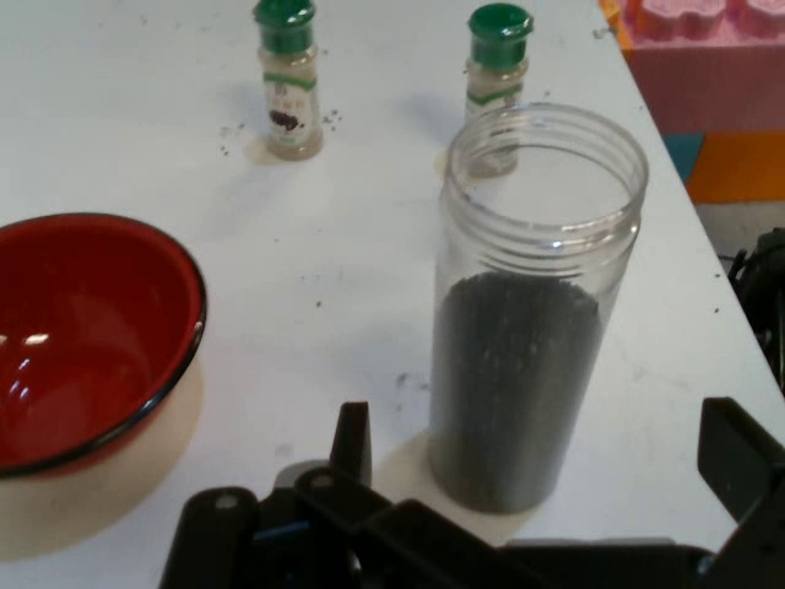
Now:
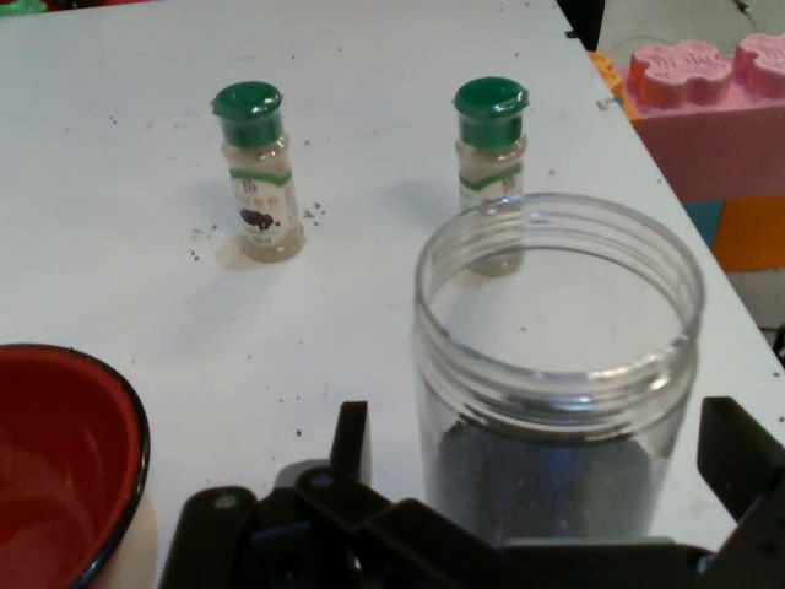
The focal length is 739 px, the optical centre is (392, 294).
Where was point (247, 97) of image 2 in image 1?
[285, 8]
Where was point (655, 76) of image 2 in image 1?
[651, 8]
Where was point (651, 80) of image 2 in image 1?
[648, 12]
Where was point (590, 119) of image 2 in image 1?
[586, 46]
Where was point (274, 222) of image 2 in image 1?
[298, 124]
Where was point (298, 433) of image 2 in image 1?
[318, 304]
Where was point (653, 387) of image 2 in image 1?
[603, 239]
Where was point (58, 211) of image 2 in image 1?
[97, 103]
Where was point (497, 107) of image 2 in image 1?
[506, 30]
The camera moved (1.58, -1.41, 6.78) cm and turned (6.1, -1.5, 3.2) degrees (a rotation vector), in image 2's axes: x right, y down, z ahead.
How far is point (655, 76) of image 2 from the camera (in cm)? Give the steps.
Same point in image 1: (651, 8)
Lens distortion: small
Corrected for the turn = (651, 8) rotated by (-6.1, 1.5, -3.2) degrees = (649, 79)
Disparity in x = 649 - 655 = -6 px, too small to triangulate
Depth by eye ≈ 100.2 cm
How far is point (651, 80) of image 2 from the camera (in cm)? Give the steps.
Same point in image 1: (648, 12)
Lens distortion: small
Corrected for the turn = (648, 12) rotated by (-6.1, 1.5, -3.2) degrees = (647, 83)
Disparity in x = 647 - 651 = -4 px, too small to triangulate
Depth by eye ≈ 100.0 cm
